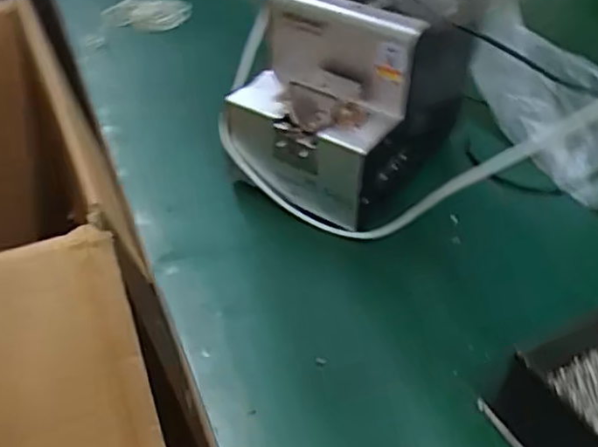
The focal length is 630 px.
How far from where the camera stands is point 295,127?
0.447m

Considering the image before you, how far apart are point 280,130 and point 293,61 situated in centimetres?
6.0

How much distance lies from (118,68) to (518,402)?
0.530 m

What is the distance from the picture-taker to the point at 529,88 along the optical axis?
523mm

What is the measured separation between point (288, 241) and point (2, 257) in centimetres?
19.2

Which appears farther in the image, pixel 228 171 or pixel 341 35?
pixel 228 171

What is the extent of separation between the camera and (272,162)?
480mm

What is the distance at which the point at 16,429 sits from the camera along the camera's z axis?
36.5cm

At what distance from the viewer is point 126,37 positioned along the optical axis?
0.724 metres

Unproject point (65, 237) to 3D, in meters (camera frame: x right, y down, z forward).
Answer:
(-0.137, 0.008, 0.372)

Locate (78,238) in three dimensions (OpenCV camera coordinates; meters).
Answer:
(-0.131, 0.009, 0.375)

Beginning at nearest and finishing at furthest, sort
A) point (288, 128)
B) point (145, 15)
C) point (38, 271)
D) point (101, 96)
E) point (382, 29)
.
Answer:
point (38, 271) < point (382, 29) < point (288, 128) < point (101, 96) < point (145, 15)

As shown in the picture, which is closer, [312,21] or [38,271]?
[38,271]

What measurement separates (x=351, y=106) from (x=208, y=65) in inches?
9.86

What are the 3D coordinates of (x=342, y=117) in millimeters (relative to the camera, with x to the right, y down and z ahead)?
(30, -74, 438)

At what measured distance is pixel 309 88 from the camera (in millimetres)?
436

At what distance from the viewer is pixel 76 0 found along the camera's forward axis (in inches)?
54.25

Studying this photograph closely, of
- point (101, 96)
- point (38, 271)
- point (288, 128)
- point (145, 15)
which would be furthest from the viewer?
point (145, 15)

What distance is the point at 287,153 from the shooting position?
460mm

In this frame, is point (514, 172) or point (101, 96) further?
point (101, 96)

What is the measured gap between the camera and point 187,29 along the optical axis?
72.0cm

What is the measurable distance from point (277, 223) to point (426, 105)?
0.203 meters

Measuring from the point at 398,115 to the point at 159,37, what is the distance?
1.249ft
